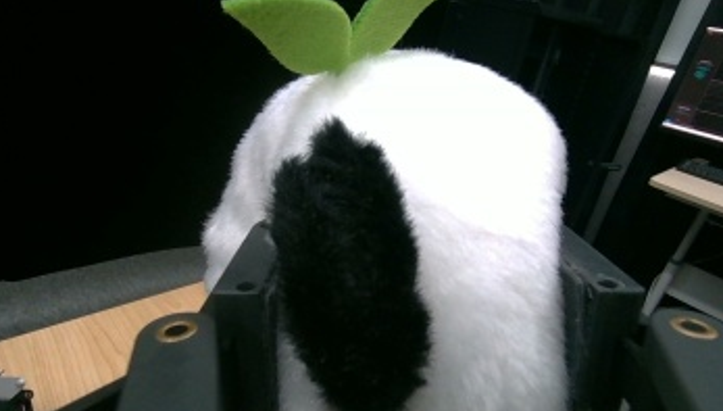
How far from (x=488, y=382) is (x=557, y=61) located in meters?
2.060

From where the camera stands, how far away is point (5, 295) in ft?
4.569

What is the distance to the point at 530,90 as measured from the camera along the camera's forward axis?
1.925 metres

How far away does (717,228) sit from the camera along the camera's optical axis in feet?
5.189

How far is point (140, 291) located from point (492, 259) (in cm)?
164.7

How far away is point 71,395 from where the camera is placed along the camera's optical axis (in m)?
0.484

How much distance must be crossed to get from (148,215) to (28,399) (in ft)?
3.871

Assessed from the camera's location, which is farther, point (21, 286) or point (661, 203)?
point (661, 203)

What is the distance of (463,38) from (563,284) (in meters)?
1.562

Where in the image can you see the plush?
(415,245)

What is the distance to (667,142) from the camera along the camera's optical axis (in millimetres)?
1686

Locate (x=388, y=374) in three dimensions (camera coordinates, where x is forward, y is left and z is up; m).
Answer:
(0.066, -0.004, -0.025)

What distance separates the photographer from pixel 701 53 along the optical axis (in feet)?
4.851

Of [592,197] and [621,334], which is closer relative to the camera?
[621,334]

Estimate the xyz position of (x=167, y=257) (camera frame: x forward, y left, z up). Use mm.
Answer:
(1672, 715, -192)

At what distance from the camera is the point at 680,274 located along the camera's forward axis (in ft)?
5.406

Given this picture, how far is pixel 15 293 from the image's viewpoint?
1.405 m

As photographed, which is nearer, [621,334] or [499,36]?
[621,334]
